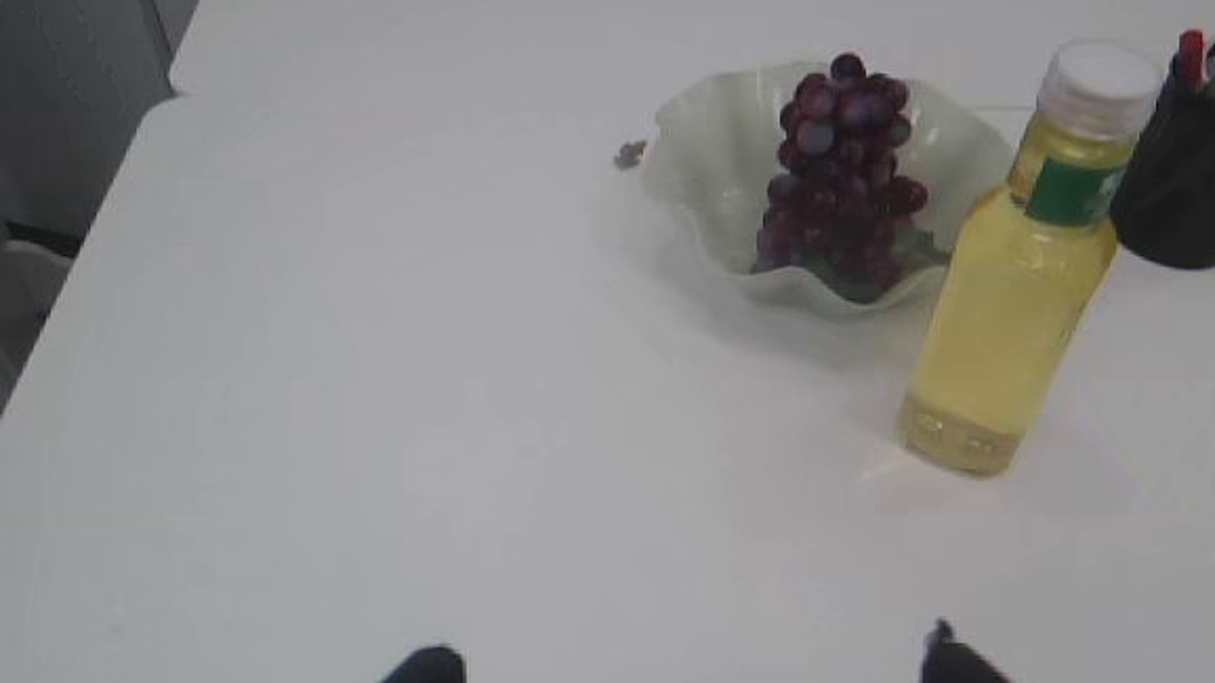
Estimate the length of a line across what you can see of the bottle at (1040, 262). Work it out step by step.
Physical span ≈ 5.7 cm
Endpoints: (963, 225), (1095, 289)
Span in the image = √((1095 - 963)² + (289 - 225)²) = 147 px
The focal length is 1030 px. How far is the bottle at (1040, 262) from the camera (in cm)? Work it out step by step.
Depth = focal length × physical span / span in the image = 1030 × 5.7 / 147 = 39.9 cm
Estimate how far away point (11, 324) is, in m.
1.467
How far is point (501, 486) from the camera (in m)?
0.486
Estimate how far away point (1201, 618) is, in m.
0.459
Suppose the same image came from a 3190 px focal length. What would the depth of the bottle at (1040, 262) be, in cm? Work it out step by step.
Depth = focal length × physical span / span in the image = 3190 × 5.7 / 147 = 123.7 cm
